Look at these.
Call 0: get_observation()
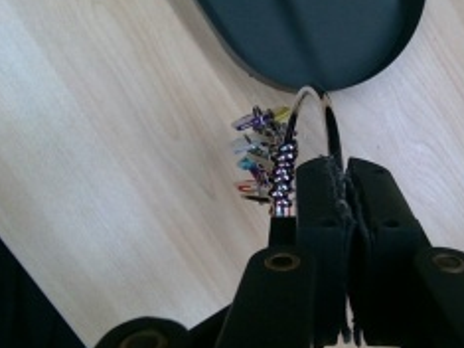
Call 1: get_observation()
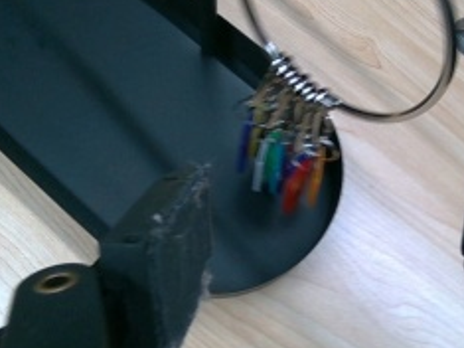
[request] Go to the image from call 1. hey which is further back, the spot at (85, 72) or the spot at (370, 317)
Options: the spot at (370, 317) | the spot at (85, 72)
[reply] the spot at (85, 72)
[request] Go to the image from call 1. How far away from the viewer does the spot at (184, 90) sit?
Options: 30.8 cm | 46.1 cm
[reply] 30.8 cm
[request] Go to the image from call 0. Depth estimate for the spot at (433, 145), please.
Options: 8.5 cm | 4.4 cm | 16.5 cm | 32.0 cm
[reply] 32.0 cm
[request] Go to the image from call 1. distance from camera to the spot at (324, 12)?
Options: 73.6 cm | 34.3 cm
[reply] 34.3 cm
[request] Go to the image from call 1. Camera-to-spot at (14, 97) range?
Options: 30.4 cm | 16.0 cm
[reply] 30.4 cm
